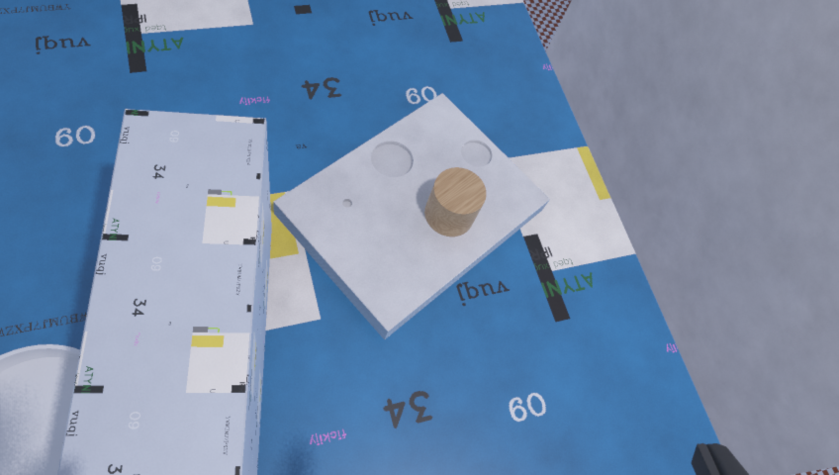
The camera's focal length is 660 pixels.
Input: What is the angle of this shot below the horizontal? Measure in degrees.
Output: 62
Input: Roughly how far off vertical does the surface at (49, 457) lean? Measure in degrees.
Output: 90
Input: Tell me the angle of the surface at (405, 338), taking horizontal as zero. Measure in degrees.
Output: 0
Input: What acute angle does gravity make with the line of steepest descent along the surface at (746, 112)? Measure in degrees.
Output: 0
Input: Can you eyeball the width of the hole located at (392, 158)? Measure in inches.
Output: 1.3
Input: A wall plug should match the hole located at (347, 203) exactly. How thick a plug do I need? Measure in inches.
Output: 0.3
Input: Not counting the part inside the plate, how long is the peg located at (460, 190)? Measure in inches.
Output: 1.4
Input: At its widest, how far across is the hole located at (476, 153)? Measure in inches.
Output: 1.0
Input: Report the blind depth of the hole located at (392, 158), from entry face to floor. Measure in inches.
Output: 0.2
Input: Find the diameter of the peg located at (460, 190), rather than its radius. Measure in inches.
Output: 1.5
